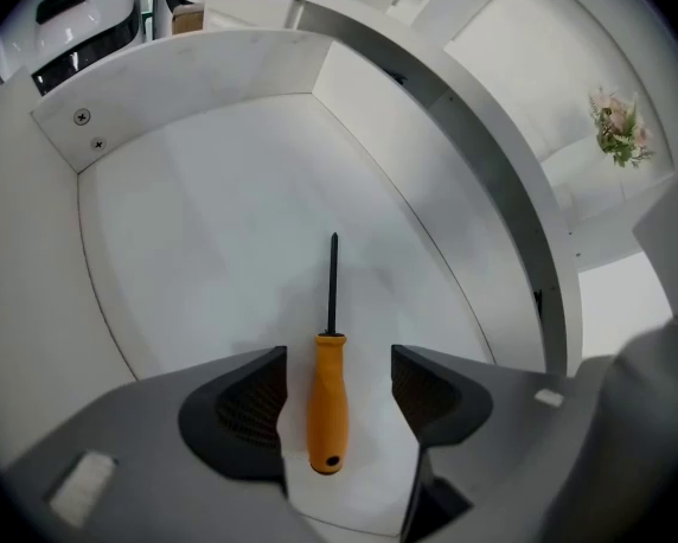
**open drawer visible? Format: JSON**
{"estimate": true}

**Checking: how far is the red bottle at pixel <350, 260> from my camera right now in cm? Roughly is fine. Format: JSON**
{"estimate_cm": null}

